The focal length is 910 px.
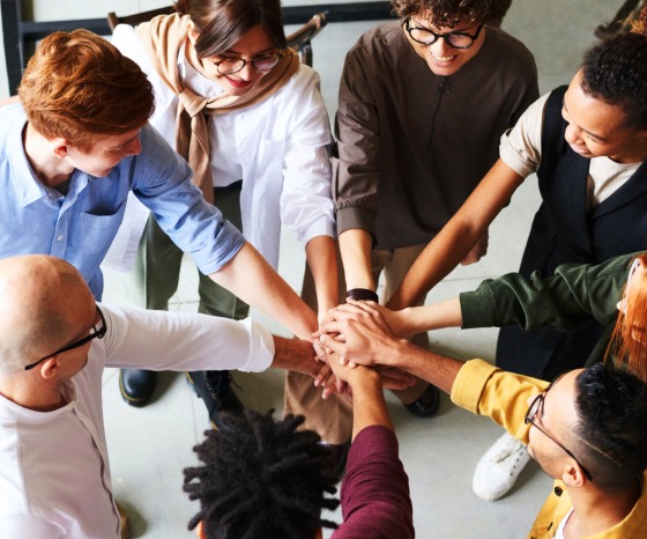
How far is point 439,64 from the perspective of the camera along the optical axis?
2.18m

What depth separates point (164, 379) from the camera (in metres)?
3.10

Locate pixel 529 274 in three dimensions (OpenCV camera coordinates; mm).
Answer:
(573, 14, 2525)

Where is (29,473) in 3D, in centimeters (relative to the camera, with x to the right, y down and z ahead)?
(-53, 36, 165)

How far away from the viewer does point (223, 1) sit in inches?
80.9

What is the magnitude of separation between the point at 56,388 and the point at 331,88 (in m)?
2.52

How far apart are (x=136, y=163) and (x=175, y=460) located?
3.91ft

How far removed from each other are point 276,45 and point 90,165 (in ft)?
1.79

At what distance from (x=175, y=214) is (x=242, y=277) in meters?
0.24

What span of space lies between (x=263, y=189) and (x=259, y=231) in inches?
5.9

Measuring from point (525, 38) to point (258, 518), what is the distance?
3.33 meters

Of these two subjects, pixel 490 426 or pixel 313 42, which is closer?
pixel 490 426

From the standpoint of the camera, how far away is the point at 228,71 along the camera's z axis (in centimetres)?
215

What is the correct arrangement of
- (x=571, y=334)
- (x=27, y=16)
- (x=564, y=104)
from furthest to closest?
(x=27, y=16), (x=571, y=334), (x=564, y=104)

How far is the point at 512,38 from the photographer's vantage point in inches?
93.3

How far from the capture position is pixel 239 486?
142 centimetres

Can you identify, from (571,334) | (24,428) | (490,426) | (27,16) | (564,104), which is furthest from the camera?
(27,16)

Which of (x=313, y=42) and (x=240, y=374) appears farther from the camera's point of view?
(x=313, y=42)

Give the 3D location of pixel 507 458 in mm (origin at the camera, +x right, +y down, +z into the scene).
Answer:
(573, 587, 2837)

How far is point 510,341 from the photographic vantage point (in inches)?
106

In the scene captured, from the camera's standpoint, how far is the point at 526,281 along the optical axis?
2169 mm

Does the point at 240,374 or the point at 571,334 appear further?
the point at 240,374

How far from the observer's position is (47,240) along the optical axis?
2075mm
